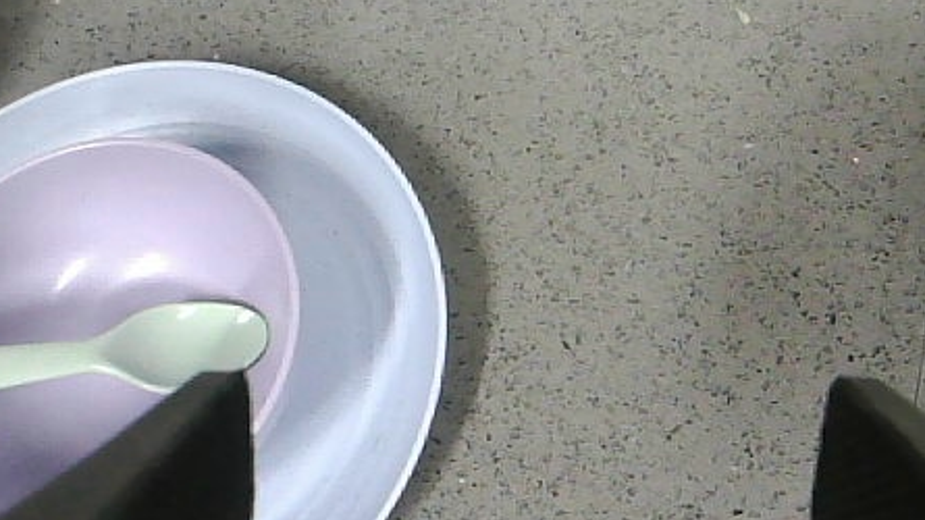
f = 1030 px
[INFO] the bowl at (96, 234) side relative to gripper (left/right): left
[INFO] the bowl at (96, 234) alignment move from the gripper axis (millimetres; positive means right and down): [-162, 80]
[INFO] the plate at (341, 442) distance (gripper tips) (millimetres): 257
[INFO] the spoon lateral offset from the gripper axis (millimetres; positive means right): -130
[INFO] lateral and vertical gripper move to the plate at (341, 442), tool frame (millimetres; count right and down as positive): [-69, 140]
